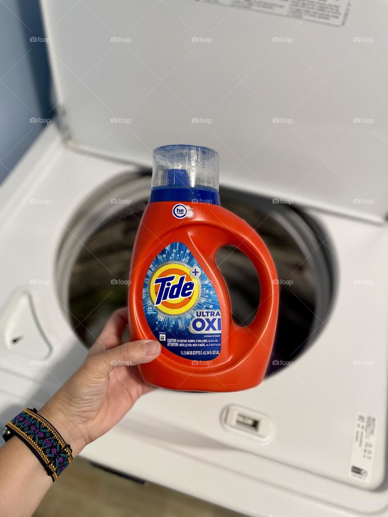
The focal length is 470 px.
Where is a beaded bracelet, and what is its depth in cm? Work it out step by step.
Position in the image: (41, 440)
Edges: (16, 415), (66, 466)
Size in the image = sqrt((66 - 16)**2 + (466 - 415)**2) = 71 px
Physical size ~ 6.2 cm
Depth = focal length * physical size / size in the image = 470 * 6.2 / 71 = 41.0 cm
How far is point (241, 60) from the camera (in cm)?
44.2
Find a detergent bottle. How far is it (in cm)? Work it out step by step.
Position in the image: (197, 281)
Edges: (176, 147), (213, 391)
Size in the image = sqrt((213 - 176)**2 + (391 - 147)**2) = 247 px
Physical size ~ 22.5 cm
Depth = focal length * physical size / size in the image = 470 * 22.5 / 247 = 42.8 cm
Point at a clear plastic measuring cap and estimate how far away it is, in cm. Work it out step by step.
Position in the image: (185, 167)
Edges: (153, 165), (218, 168)
Size in the image = sqrt((218 - 153)**2 + (168 - 165)**2) = 65 px
Physical size ~ 6.3 cm
Depth = focal length * physical size / size in the image = 470 * 6.3 / 65 = 45.6 cm
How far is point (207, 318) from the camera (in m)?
0.423
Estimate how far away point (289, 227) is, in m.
0.580
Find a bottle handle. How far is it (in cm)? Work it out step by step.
Position in the image: (264, 271)
Edges: (229, 212), (268, 358)
Size in the image = sqrt((268 - 229)**2 + (358 - 212)**2) = 151 px
Physical size ~ 13.9 cm
Depth = focal length * physical size / size in the image = 470 * 13.9 / 151 = 43.3 cm
